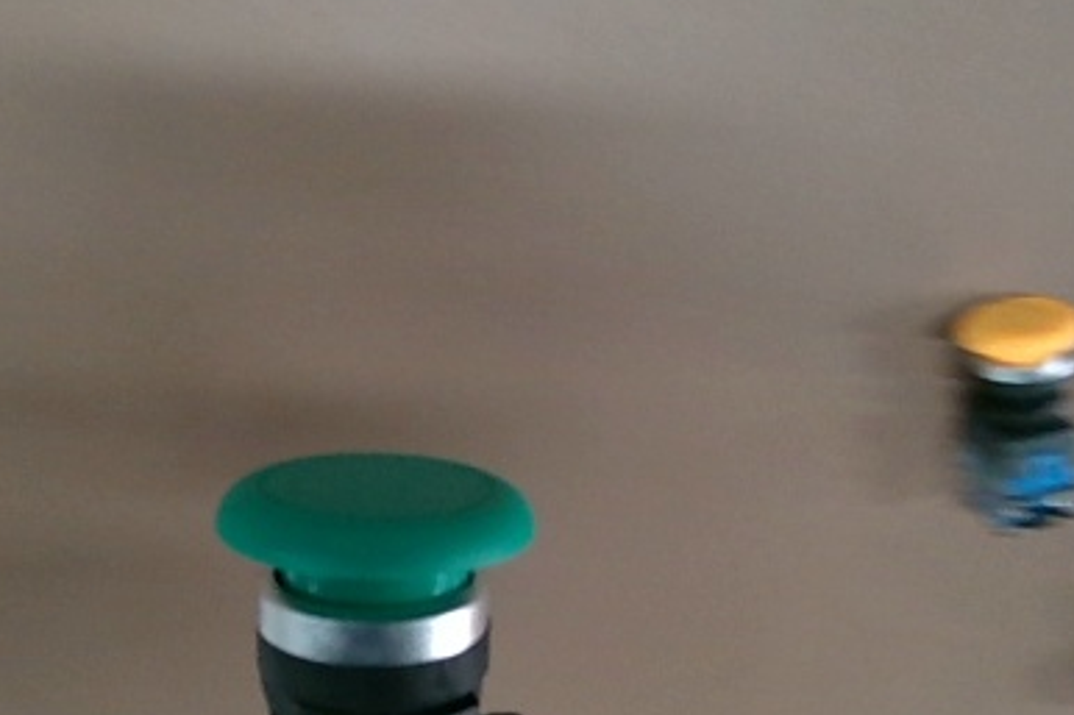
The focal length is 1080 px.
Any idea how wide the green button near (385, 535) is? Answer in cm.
4.0 centimetres

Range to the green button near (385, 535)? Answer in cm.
13.5 centimetres

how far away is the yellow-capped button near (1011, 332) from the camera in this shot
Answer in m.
0.361 metres

